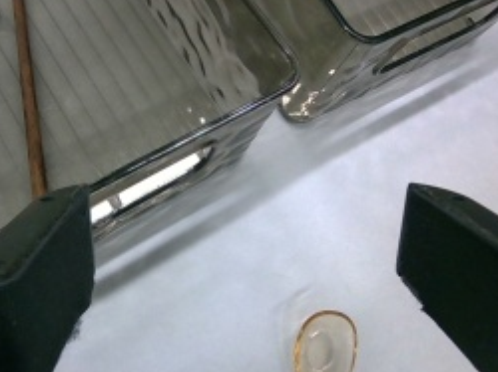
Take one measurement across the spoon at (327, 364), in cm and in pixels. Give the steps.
True size ≈ 2.7 cm
Opposite edges: (295, 364), (353, 364)
Size in pixels = 353 - 295 = 58 px
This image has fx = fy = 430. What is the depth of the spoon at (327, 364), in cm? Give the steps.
Depth = focal length · true size / size in pixels = 430 · 2.7 / 58 = 20.0 cm
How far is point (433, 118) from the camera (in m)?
0.247
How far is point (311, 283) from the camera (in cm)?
20.6
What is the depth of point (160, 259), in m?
0.198
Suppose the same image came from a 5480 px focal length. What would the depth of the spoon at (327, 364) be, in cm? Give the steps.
Depth = focal length · true size / size in pixels = 5480 · 2.7 / 58 = 255.1 cm
